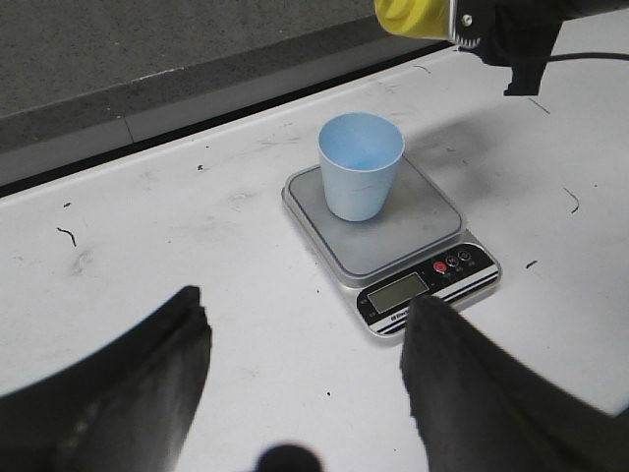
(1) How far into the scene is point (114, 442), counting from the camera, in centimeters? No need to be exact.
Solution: 7 cm
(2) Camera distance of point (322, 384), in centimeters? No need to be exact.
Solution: 40 cm
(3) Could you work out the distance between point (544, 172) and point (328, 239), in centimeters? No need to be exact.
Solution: 28 cm
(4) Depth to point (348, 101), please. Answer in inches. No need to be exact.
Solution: 25 in
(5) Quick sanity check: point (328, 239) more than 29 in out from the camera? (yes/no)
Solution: no
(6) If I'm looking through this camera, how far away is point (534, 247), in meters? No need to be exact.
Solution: 0.49 m
